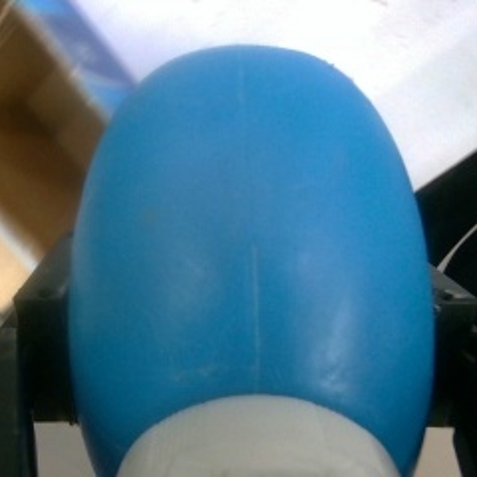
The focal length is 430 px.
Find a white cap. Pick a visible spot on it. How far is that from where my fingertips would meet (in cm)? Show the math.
Where the fingertips would meet: pixel (220, 263), depth ≈ 11.2 cm
White cap: pixel (243, 436), depth ≈ 5.4 cm
Forward = object depth − fingertip depth = 5.4 − 11.2 = -5.8 cm
Right of the fingertips ≈ -0.3 cm
Down from the fingertips ≈ 1.8 cm
Total distance = √(forward² + right² + down²) = √((-5.8)² + (-0.3)² + 1.8²) = 6.1 cm
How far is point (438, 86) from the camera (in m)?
0.361
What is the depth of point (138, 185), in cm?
7.0
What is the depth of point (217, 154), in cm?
6.8
